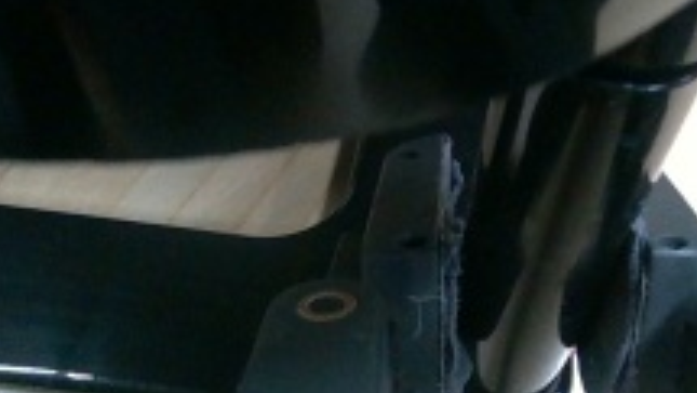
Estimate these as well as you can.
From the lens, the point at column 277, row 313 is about 0.078 m away.
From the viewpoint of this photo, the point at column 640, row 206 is 0.076 m away.
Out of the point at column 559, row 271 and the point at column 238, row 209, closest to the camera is the point at column 559, row 271.
